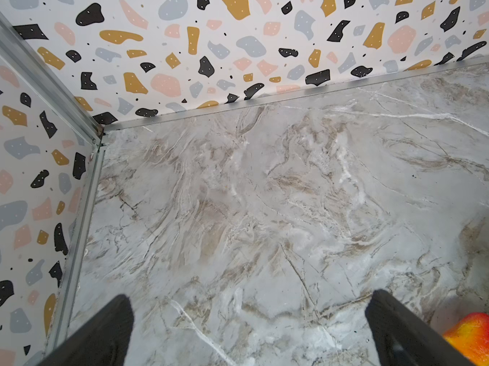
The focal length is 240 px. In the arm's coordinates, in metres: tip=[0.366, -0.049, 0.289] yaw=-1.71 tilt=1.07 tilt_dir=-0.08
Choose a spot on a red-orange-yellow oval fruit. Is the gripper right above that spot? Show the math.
Red-orange-yellow oval fruit: pixel (476, 336)
Spot straight below the gripper: (270, 335)
Error right in the picture: about 0.231 m
Error up in the picture: about -0.005 m
Picture right, in the arm's axes = (cos(yaw), sin(yaw)) = (cos(-1.71), sin(-1.71)) = (-0.139, -0.990)
Picture up, in the arm's axes = (-sin(yaw), cos(yaw)) = (0.990, -0.139)
Move = error right * picture right + error up * picture up = 0.231 * (-0.139, -0.990) + (-0.005) * (0.990, -0.139) = (-0.037, -0.228) m
Target = tip + move = (0.366, -0.049) + (-0.037, -0.228) = (0.329, -0.277) m
Length of the move = sqrt((-0.037)^2 + (-0.228)^2) = 0.231 m
Lined up (within 0.02 m)? 0.231 >= 0.02, so no
